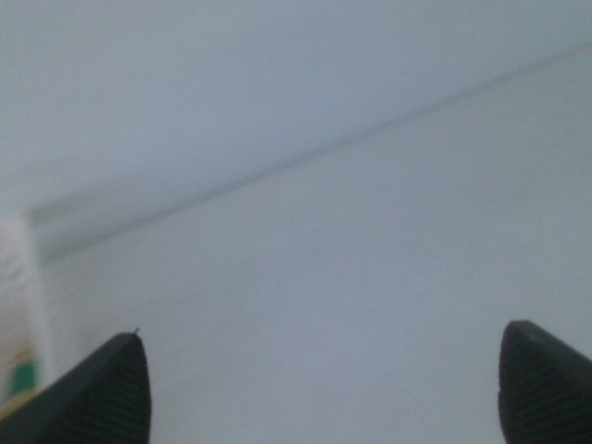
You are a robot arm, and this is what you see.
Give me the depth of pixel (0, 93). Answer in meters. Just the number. 0.492
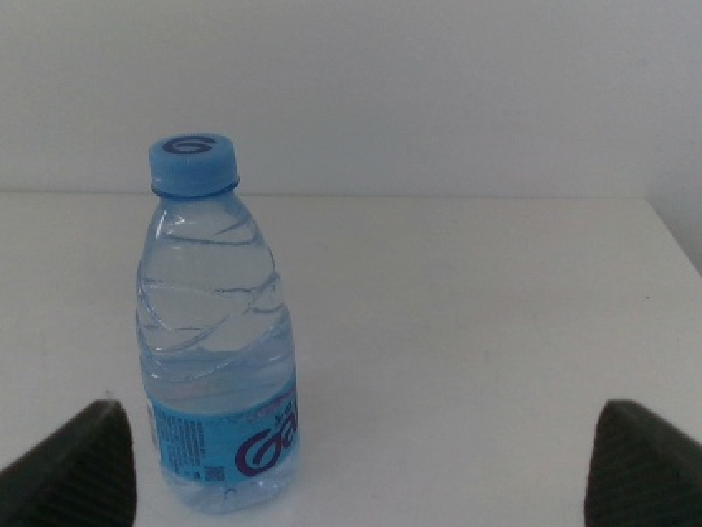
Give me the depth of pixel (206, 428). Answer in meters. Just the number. 0.297
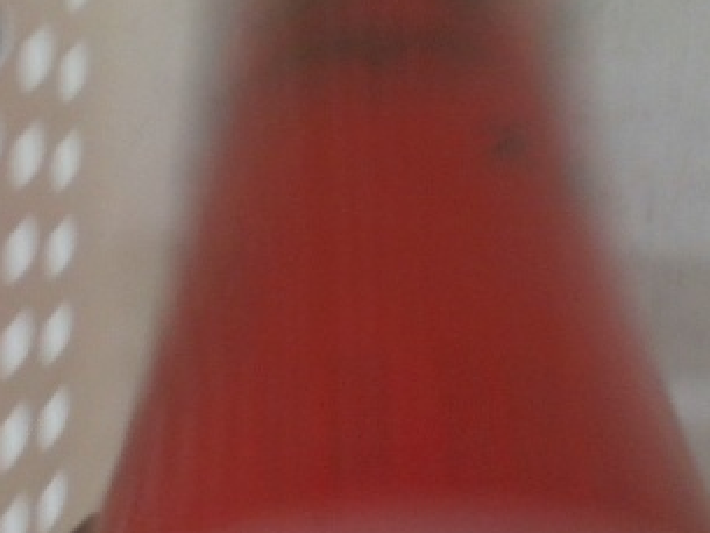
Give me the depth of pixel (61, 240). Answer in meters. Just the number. 0.192
